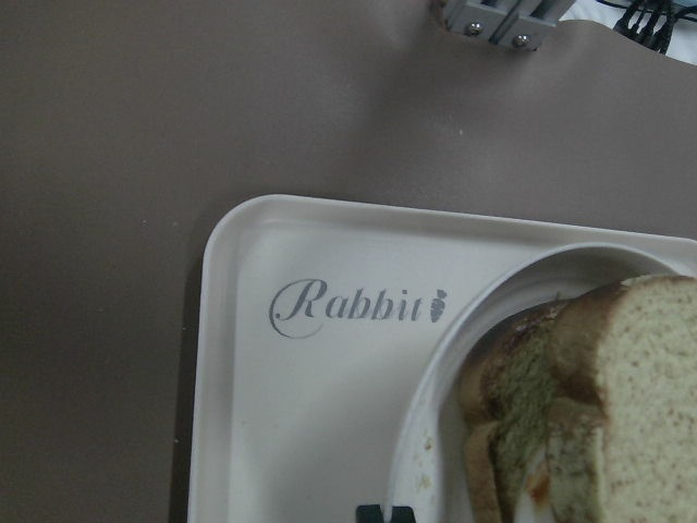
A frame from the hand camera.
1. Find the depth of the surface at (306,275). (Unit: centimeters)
23
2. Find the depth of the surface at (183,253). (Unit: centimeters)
22
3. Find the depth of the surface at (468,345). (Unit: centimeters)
19
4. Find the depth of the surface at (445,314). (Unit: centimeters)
25
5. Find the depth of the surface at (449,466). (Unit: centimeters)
18
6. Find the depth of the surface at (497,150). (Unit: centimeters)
29
